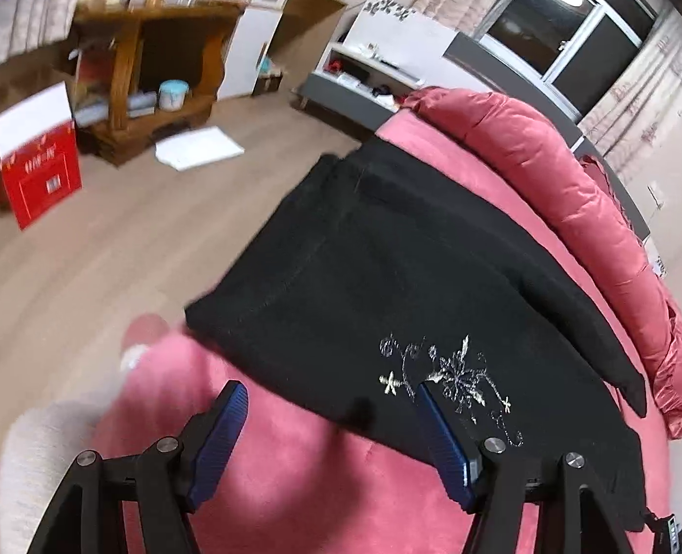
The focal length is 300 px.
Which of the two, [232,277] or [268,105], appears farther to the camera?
[268,105]

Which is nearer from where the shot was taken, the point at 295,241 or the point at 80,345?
the point at 295,241

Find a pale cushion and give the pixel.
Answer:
[45,450]

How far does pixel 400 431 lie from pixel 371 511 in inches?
1.90

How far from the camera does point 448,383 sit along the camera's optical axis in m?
0.18

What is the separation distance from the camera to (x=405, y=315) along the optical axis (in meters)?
0.19

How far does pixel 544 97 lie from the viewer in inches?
48.03

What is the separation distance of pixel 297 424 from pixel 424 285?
0.14 meters

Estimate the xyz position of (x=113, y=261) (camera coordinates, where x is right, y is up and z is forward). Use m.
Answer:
(-0.551, 0.050, 0.577)

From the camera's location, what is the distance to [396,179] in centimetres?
31.8

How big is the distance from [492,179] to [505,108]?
18.9cm

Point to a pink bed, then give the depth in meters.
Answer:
(318, 499), 0.115 meters

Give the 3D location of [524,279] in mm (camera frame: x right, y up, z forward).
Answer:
(203, 1, 286)

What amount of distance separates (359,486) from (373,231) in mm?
180

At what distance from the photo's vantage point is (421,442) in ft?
0.48

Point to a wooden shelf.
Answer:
(142,75)

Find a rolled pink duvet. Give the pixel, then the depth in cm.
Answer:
(553, 177), 53.9 cm

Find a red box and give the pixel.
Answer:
[40,177]

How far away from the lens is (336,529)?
107mm

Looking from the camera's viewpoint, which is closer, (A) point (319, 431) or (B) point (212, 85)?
(A) point (319, 431)

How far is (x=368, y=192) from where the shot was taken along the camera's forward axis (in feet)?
0.89

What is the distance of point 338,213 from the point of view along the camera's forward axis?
235mm
